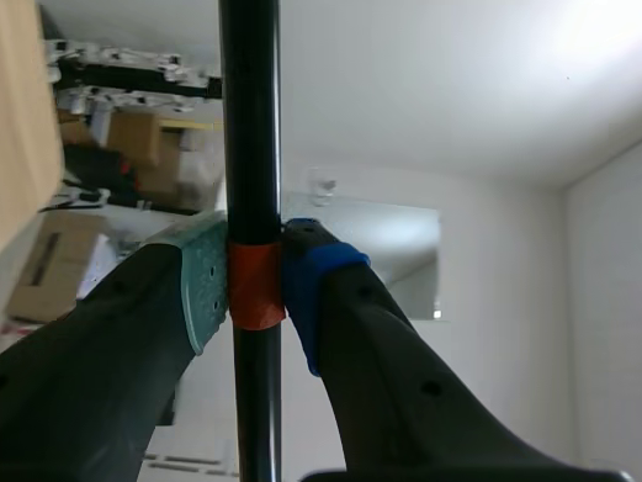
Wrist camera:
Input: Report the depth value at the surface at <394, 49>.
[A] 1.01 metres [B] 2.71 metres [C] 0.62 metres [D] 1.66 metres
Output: D
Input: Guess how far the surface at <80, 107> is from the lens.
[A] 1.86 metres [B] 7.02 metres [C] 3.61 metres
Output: A
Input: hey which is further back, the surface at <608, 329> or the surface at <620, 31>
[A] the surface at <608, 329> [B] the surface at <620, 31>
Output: A
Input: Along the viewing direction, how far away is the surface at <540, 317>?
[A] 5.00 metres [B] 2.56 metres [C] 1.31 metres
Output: B
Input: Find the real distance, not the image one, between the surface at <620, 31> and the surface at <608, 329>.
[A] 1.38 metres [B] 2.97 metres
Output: A
